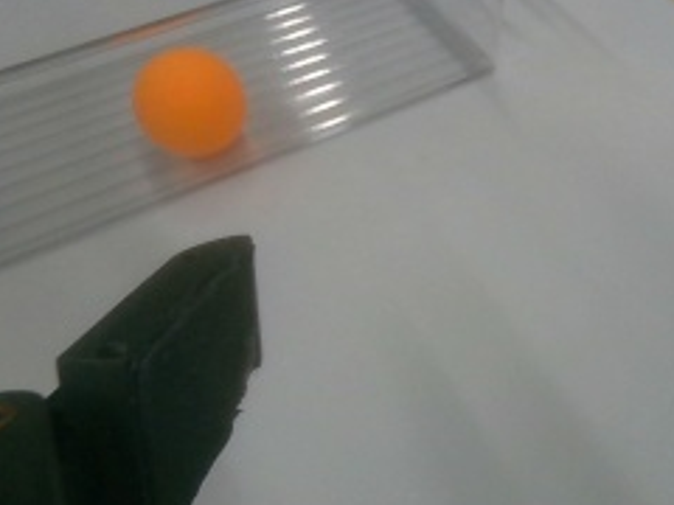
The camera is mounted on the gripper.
Q: Give me the depth of the orange ball near column 189, row 102. Answer in centimeters.
A: 23.1 cm
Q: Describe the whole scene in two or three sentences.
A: An orange ball sits on a clear, ridged plastic tray at the upper left of a plain, pale surface. A dark gripper finger reaches in from the lower left. The rest of the surface is empty apart from some soft shadows.
Q: Need depth of the point at column 408, row 312 from the camera. Answer in centimeters.
A: 20.8 cm
Q: Guess how far the point at column 256, row 497 is from the lens. Answer in centimeters.
A: 18.3 cm
Q: Is it the point at column 37, row 343 or the point at column 596, row 394 that's farther from the camera?
A: the point at column 37, row 343
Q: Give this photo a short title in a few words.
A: Orange Ball on Clear Tray
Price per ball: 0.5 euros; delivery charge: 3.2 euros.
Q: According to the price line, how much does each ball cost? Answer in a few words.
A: 0.5 euros
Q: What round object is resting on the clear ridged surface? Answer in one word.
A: Ball
